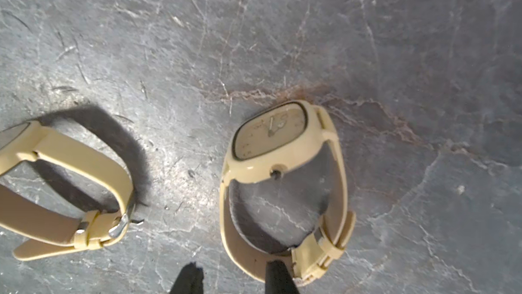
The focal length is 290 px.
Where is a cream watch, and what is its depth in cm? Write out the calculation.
Location: (29, 141)
Edges: (11, 230), (79, 141)
Apparent size = sqrt((79 - 11)^2 + (230 - 141)^2) = 112 px
Physical size ≈ 4.5 cm
Depth = focal length * physical size / apparent size = 290 * 4.5 / 112 = 11.7 cm
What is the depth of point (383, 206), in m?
0.13
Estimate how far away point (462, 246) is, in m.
0.13
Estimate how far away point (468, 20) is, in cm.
10.4
